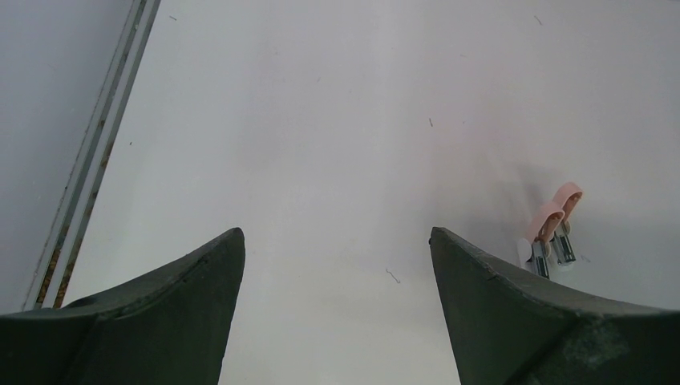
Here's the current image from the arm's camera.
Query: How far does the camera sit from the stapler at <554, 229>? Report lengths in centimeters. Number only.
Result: 39.5
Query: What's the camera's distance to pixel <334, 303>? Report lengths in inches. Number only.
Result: 15.2
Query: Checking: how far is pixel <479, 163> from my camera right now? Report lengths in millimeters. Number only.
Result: 459
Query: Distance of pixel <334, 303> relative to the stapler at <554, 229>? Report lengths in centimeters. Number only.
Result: 26.5
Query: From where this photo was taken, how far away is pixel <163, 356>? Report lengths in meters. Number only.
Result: 0.081
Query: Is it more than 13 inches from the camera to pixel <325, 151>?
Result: Yes
